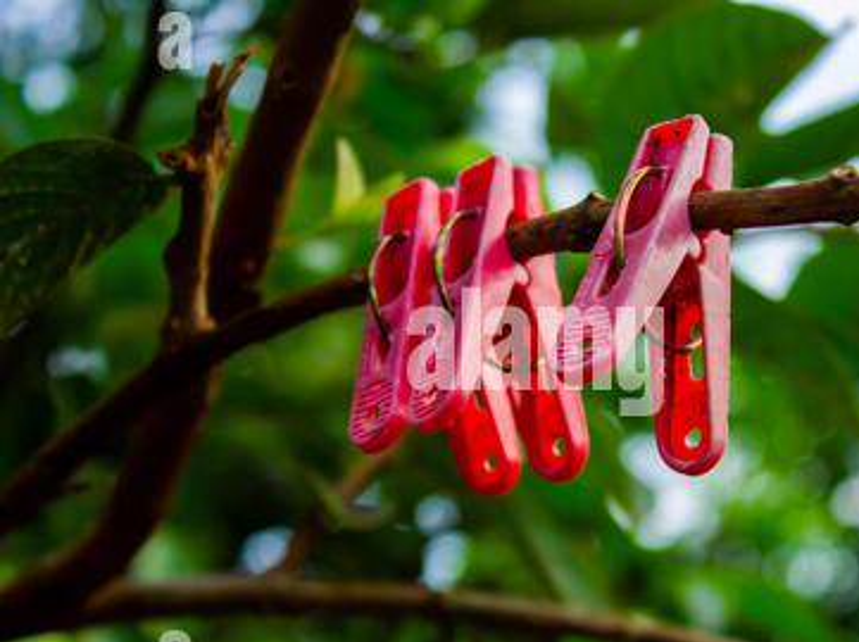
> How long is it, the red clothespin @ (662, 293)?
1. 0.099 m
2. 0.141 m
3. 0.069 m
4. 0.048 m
3
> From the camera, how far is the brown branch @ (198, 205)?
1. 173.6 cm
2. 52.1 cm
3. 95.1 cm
2
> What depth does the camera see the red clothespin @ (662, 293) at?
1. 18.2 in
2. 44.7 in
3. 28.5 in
1
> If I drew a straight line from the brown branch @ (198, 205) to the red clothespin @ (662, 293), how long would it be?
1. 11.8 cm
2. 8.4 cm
1
